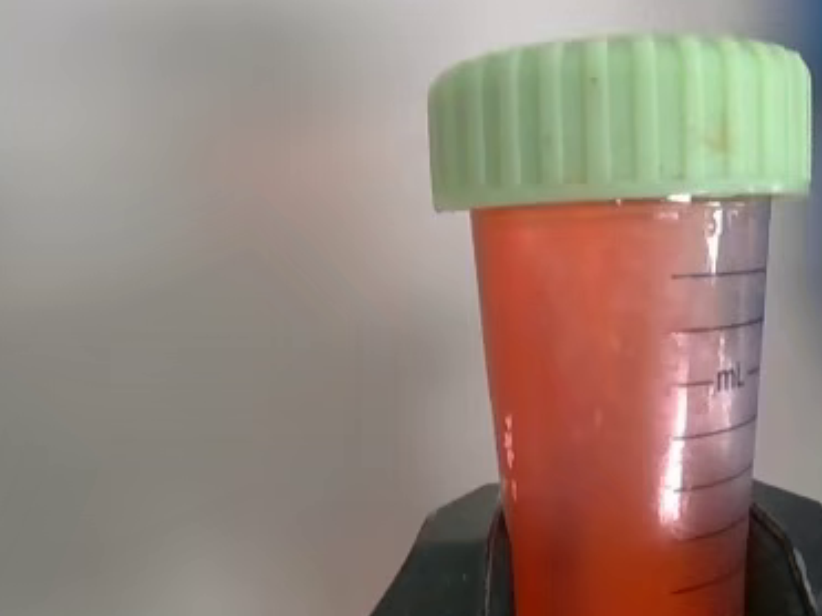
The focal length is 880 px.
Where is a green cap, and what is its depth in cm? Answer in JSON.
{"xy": [612, 116], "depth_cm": 6.6}
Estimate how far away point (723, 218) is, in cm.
7.1
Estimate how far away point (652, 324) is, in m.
0.072
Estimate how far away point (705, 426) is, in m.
0.075
